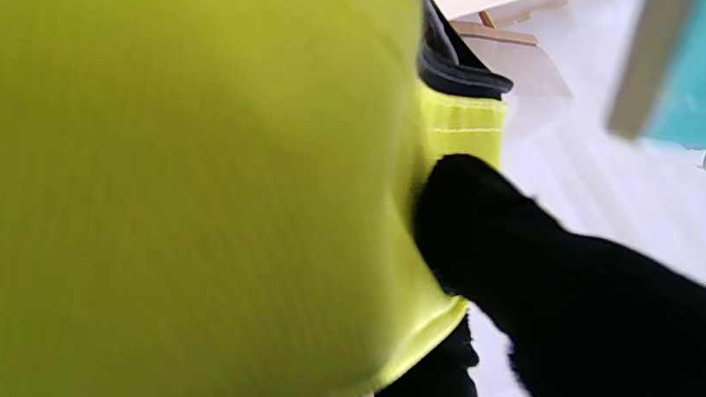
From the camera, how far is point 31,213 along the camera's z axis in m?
0.060

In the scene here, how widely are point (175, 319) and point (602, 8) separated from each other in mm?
936

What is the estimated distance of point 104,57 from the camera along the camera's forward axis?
0.209ft

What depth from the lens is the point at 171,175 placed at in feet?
0.222

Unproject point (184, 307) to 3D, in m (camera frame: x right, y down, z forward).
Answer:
(-0.024, 0.016, 0.068)

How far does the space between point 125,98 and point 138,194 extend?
0.013 meters

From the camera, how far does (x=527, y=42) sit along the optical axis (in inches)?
28.69

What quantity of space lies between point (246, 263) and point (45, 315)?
2.7cm

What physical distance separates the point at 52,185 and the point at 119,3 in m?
0.026

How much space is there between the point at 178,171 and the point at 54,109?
0.017 m

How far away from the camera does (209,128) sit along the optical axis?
0.230ft

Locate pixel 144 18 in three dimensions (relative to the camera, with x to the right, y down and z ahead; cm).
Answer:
(-2.9, -2.5, 6.6)

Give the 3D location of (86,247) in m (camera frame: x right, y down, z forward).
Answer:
(-0.035, 0.007, 0.063)

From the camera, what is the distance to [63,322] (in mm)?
61

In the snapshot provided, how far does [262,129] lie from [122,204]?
2.3cm

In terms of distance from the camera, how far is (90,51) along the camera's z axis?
0.063m

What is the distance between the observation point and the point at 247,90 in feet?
0.240

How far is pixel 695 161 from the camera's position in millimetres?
764

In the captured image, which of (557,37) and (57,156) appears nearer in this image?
(57,156)

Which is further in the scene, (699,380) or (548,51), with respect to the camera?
(548,51)
